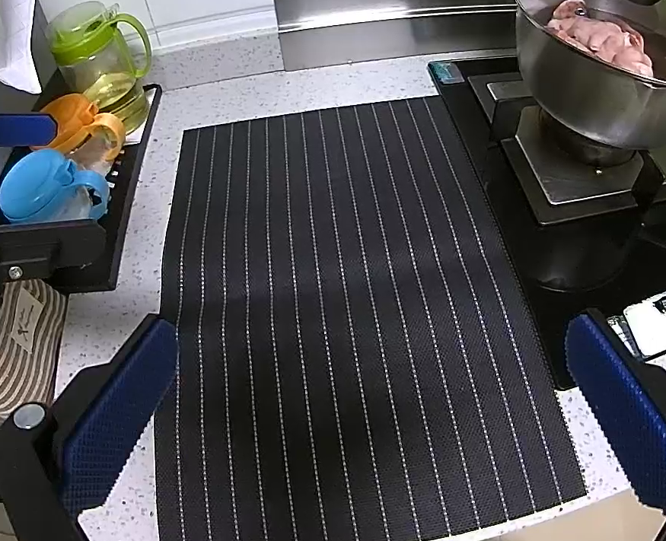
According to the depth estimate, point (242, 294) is thirty-nine centimetres from the camera.
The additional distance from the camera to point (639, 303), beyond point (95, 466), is twenty-six centimetres.
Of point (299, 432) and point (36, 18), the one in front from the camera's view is point (299, 432).
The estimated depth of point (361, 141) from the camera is forty-eight centimetres.
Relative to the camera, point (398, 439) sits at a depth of thirty-two centimetres.
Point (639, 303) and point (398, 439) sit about twenty-three centimetres from each other.
